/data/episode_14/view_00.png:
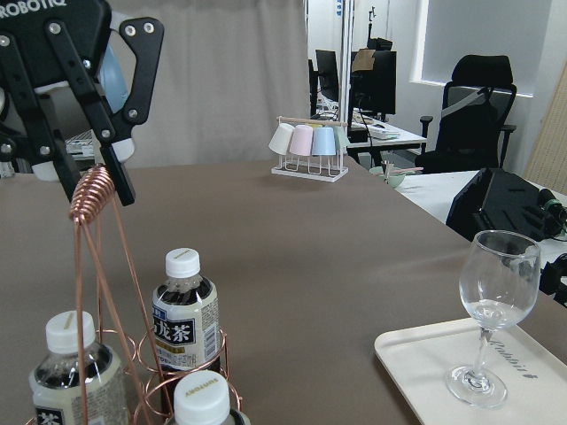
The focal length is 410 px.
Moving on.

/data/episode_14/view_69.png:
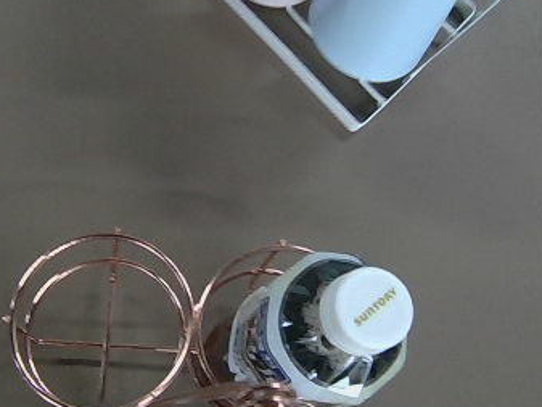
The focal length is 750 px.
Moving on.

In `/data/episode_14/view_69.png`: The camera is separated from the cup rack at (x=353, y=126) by 54 cm.
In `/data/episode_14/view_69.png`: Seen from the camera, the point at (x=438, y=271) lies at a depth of 53 cm.
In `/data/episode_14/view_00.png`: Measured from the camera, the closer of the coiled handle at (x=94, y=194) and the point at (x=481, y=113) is the coiled handle at (x=94, y=194).
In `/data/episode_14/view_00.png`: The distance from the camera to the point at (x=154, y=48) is 23 cm.
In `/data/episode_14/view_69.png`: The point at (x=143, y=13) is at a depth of 52 cm.
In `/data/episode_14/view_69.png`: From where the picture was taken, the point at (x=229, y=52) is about 53 cm away.
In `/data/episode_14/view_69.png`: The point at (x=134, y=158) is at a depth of 50 cm.
